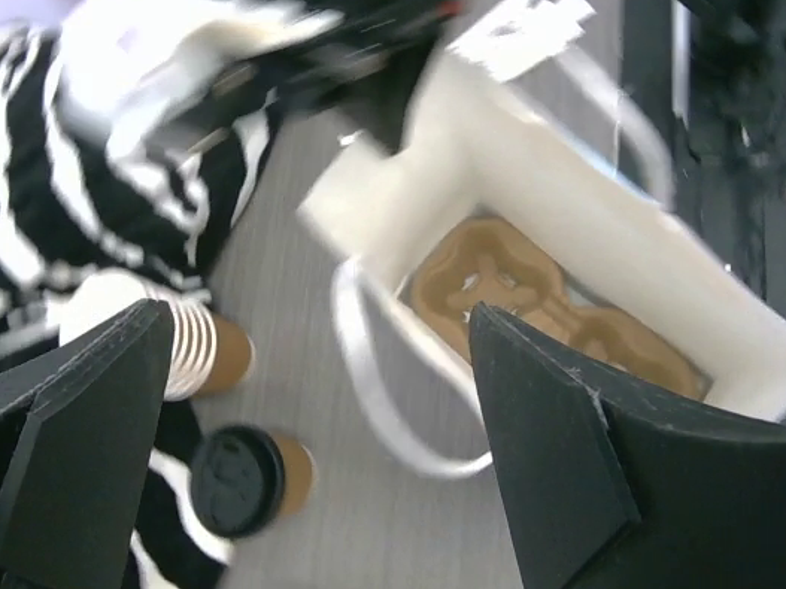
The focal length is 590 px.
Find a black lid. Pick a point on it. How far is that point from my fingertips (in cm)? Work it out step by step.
Where the fingertips would meet: pixel (319, 315), depth ≈ 14.9 cm
Black lid: pixel (236, 489), depth ≈ 45.3 cm
Ahead = object depth - fingertip depth = 45.3 - 14.9 = 30.4 cm
Right of the fingertips ≈ -7.1 cm
Down from the fingertips ≈ 17.3 cm
Straight-line distance = sqrt(ahead^2 + right^2 + down^2) = sqrt(30.4^2 + (-7.1)^2 + 17.3^2) = 35.7 cm
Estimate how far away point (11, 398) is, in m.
0.09
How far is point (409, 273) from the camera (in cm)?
48.7
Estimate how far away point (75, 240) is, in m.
0.53
